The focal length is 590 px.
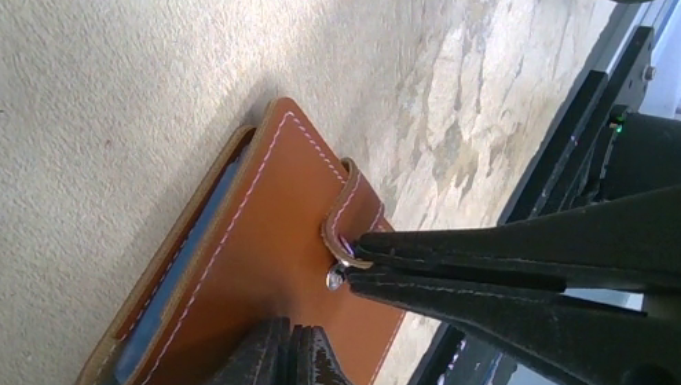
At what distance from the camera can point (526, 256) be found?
4.83 inches

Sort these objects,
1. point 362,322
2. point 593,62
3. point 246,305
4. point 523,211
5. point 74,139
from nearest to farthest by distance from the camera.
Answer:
point 74,139, point 246,305, point 362,322, point 523,211, point 593,62

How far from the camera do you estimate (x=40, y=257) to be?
106 millimetres

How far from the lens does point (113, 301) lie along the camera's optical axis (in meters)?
0.122

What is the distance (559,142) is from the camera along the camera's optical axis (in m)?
0.367

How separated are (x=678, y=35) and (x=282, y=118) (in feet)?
1.864

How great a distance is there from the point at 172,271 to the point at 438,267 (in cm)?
6.0

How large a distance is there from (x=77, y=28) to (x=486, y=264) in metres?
0.093

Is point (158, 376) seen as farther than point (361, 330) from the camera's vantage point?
No

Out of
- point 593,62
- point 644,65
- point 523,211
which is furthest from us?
point 644,65

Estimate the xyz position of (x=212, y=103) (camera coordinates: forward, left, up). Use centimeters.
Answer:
(13.2, 2.8, 1.9)

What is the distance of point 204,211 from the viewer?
0.440 ft

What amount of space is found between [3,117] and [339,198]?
0.085m

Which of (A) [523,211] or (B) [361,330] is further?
(A) [523,211]

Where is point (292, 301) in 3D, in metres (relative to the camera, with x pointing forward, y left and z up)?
(0.151, 0.013, -0.028)

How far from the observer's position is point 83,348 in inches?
4.68

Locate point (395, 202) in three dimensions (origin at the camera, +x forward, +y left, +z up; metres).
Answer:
(0.215, -0.020, -0.004)

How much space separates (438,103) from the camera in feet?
0.728

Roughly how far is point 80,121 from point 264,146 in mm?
40

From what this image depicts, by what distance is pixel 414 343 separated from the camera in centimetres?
27.0

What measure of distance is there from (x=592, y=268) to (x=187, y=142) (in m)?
0.086

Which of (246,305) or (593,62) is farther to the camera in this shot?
(593,62)

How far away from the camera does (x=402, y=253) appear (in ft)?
0.472
